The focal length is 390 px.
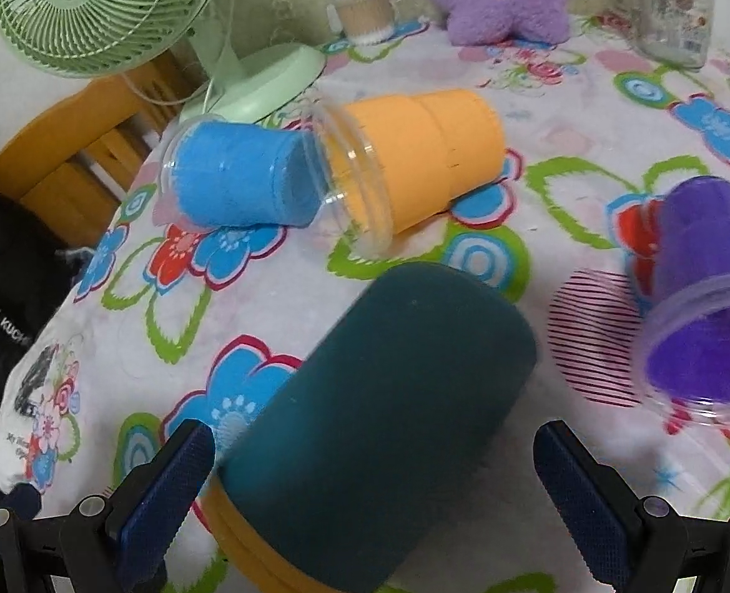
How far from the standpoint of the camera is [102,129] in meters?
0.45

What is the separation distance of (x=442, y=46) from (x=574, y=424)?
0.34m

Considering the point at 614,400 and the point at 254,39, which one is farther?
the point at 254,39

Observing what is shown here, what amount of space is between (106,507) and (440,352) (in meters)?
0.10

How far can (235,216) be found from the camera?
0.21m

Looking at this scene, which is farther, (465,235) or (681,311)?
(465,235)

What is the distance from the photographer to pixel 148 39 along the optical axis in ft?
0.71

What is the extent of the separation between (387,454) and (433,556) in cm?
5.9

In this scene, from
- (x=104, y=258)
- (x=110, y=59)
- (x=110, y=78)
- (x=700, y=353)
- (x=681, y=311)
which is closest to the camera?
(x=681, y=311)

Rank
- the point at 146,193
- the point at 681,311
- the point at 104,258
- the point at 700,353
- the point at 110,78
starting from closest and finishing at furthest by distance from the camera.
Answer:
the point at 681,311 < the point at 700,353 < the point at 104,258 < the point at 146,193 < the point at 110,78

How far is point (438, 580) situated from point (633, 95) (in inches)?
12.63

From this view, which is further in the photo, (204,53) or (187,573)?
(204,53)

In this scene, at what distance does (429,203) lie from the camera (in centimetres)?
16.2

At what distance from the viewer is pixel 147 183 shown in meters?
0.33

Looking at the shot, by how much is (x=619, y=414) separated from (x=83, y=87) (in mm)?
689

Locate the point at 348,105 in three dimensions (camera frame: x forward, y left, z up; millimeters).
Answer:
(144, 7, 79)

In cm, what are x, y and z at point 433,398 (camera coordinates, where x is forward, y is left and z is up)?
(10.1, -1.9, -2.8)

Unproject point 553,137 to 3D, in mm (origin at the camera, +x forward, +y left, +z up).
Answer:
(201, -114, 98)

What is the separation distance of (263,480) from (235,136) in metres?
0.17

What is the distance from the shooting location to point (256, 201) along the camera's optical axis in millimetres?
191

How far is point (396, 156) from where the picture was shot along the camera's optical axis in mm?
141

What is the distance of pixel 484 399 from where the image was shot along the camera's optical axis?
10.8 cm

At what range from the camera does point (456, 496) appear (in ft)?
0.41
